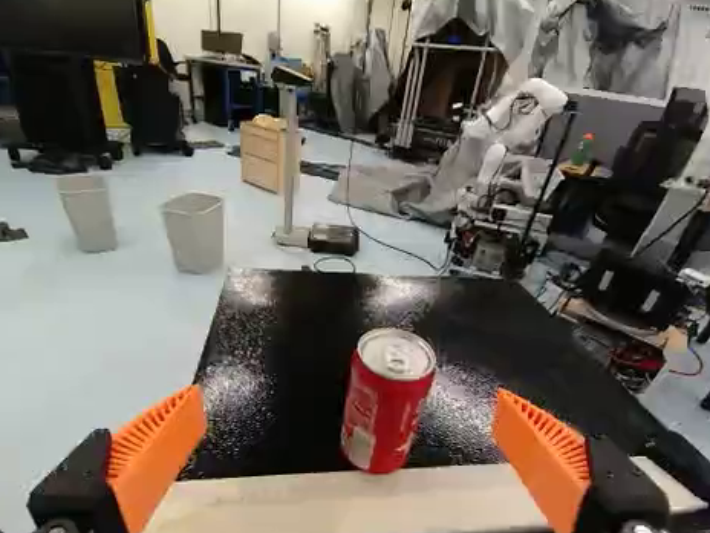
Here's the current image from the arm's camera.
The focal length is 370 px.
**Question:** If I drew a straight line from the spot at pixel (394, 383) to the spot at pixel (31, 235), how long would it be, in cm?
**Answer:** 291 cm

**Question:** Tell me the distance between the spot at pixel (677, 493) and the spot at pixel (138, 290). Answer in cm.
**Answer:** 211 cm

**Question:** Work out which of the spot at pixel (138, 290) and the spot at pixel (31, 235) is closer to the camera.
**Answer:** the spot at pixel (138, 290)

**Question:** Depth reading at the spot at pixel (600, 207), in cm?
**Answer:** 238 cm

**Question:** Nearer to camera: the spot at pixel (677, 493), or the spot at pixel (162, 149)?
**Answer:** the spot at pixel (677, 493)

